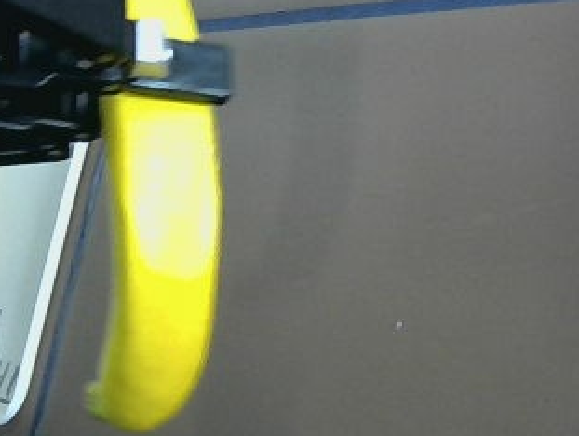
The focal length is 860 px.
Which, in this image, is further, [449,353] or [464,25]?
[464,25]

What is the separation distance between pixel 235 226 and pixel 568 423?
0.240m

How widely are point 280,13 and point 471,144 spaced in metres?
0.181

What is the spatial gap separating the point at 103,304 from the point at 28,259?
0.342 ft

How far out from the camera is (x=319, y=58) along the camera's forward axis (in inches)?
21.03

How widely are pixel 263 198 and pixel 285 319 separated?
0.260ft

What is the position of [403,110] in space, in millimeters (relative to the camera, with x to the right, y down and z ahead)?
(64, -61, 486)

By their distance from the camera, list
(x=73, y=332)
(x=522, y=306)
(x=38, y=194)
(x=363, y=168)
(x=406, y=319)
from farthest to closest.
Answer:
1. (x=38, y=194)
2. (x=73, y=332)
3. (x=363, y=168)
4. (x=406, y=319)
5. (x=522, y=306)

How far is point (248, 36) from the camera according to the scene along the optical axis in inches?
22.81

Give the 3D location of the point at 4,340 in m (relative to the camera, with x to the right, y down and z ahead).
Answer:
(-0.223, 0.095, 0.680)

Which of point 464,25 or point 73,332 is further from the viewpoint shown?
point 73,332

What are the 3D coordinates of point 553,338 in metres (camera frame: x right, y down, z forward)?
(0.123, 0.056, 0.404)

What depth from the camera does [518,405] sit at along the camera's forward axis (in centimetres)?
40.9

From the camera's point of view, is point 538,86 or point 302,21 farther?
point 302,21

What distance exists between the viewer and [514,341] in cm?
41.6

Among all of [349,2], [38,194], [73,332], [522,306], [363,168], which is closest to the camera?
[522,306]

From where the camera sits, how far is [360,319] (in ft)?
1.557

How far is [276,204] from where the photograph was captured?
0.531 metres

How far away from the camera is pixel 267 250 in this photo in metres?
0.529

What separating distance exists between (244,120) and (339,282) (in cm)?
13.9

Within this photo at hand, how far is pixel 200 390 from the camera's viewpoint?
1.770 ft

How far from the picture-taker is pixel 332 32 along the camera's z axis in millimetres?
532

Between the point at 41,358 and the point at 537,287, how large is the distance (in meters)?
0.389
